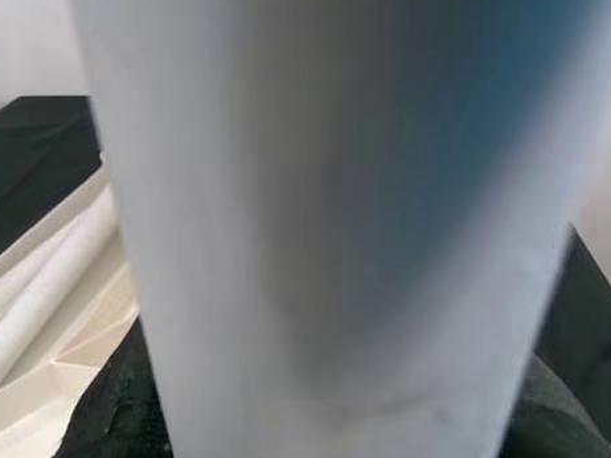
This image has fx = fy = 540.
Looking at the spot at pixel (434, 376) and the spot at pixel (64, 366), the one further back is the spot at pixel (64, 366).
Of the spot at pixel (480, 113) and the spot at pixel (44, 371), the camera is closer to the spot at pixel (480, 113).
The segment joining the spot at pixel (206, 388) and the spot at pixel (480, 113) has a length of 4 centimetres.
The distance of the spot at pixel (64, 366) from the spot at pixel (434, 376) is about 37 centimetres.
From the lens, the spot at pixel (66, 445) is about 6 centimetres away.
